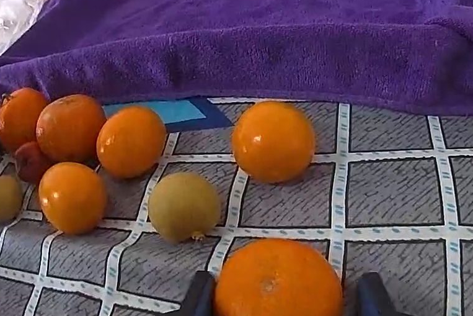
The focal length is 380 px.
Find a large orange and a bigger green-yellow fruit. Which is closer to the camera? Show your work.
Large orange: pixel (278, 303), depth ≈ 9.8 cm
Bigger green-yellow fruit: pixel (185, 207), depth ≈ 13.7 cm
Comparison: 9.8 < 13.7
Closer: large orange
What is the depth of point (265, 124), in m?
0.145
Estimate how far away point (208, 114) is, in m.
0.194
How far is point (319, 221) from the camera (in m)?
0.144
